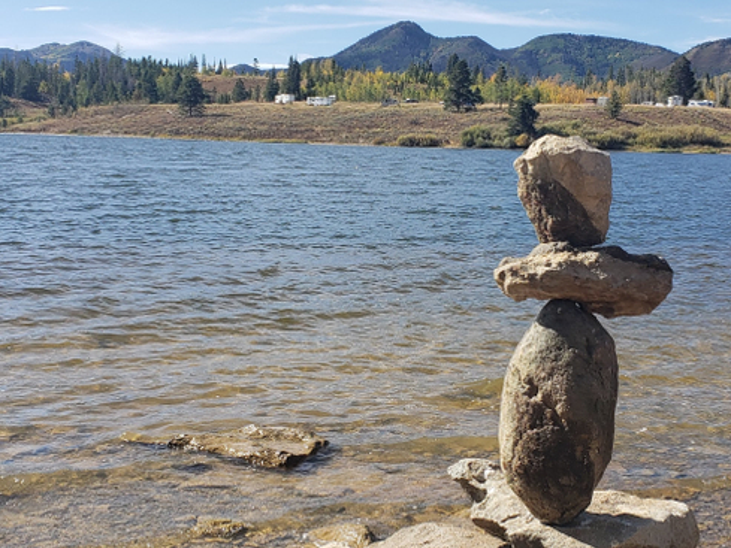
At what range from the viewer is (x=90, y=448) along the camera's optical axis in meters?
9.40

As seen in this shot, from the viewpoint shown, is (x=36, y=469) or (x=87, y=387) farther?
(x=87, y=387)

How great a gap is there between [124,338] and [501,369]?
6613 mm

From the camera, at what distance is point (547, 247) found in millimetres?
5938

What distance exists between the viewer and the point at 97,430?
393 inches

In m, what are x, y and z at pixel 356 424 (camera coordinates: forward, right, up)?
(10.39, -0.10, -1.92)

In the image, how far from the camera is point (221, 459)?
9109mm

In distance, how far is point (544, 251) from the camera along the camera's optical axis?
5.90 metres

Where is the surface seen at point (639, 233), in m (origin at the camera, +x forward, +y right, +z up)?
(33.18, 11.51, 1.70)

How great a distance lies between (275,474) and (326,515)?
119 centimetres

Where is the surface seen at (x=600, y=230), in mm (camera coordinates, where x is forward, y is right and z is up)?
(5938, 1763, 325)

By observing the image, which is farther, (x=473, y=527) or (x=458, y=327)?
(x=458, y=327)

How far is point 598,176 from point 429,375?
7.35m

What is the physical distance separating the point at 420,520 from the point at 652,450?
3.46m

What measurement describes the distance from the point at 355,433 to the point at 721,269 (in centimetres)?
1800

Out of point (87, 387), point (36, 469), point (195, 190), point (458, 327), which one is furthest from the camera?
point (195, 190)

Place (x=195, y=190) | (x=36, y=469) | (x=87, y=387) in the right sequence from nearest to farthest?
(x=36, y=469)
(x=87, y=387)
(x=195, y=190)

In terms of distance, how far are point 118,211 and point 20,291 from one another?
61.0 ft

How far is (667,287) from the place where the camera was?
563cm

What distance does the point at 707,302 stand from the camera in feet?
61.8

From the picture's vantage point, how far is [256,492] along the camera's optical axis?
27.1ft

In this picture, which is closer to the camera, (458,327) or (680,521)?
(680,521)

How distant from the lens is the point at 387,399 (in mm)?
11435
